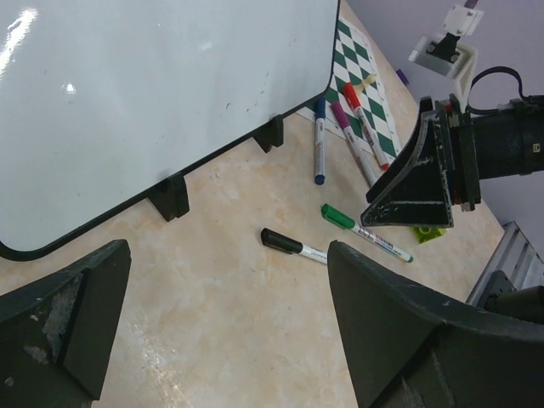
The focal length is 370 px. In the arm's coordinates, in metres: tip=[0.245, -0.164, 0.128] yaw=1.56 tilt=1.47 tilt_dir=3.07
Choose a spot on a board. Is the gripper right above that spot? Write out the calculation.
Board: pixel (82, 95)
Spot straight below the gripper: (131, 321)
Error right in the picture ~ -0.068 m
Error up in the picture ~ 0.088 m
Picture right, in the arm's axes = (cos(yaw), sin(yaw)) = (cos(1.56), sin(1.56)) = (0.011, 1.000)
Picture up, in the arm's axes = (-sin(yaw), cos(yaw)) = (-1.000, 0.011)
Move = error right * picture right + error up * picture up = -0.068 * (0.011, 1.000) + 0.088 * (-1.000, 0.011) = (-0.089, -0.067) m
New position = tip + move = (0.245, -0.164) + (-0.089, -0.067) = (0.156, -0.231) m
Length of the move = sqrt((-0.089)**2 + (-0.067)**2) = 0.111 m
Lined up (within 0.02 m)? 0.111 >= 0.02, so no
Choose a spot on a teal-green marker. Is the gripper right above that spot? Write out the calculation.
Teal-green marker: pixel (332, 214)
Spot straight below the gripper: (131, 321)
Error right in the picture ~ 0.197 m
Error up in the picture ~ 0.138 m
Picture right, in the arm's axes = (cos(yaw), sin(yaw)) = (cos(1.56), sin(1.56)) = (0.011, 1.000)
Picture up, in the arm's axes = (-sin(yaw), cos(yaw)) = (-1.000, 0.011)
Move = error right * picture right + error up * picture up = 0.197 * (0.011, 1.000) + 0.138 * (-1.000, 0.011) = (-0.136, 0.199) m
New position = tip + move = (0.245, -0.164) + (-0.136, 0.199) = (0.109, 0.035) m
Length of the move = sqrt((-0.136)**2 + 0.199**2) = 0.241 m
Lined up (within 0.02 m)? 0.241 >= 0.02, so no
